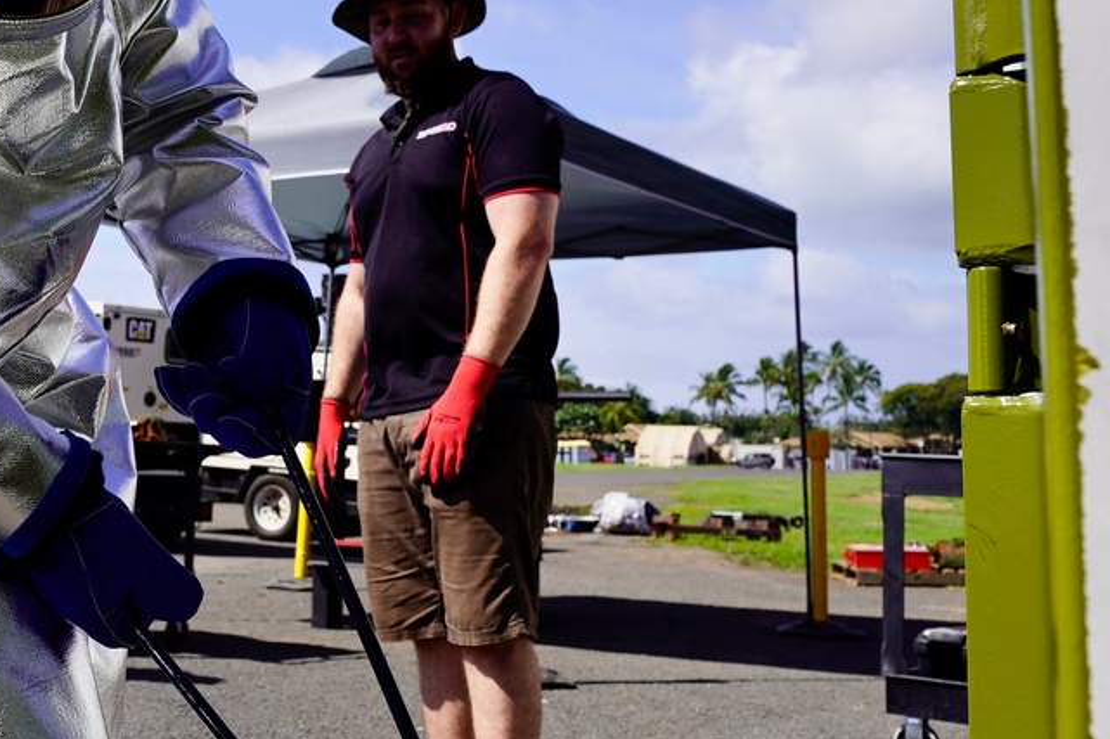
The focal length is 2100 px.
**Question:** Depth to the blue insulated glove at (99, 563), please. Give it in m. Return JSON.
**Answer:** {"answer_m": 1.77}

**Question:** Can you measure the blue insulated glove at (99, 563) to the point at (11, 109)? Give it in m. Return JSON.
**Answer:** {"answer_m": 0.40}

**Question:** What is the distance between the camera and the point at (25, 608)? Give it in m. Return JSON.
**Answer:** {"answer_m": 1.85}

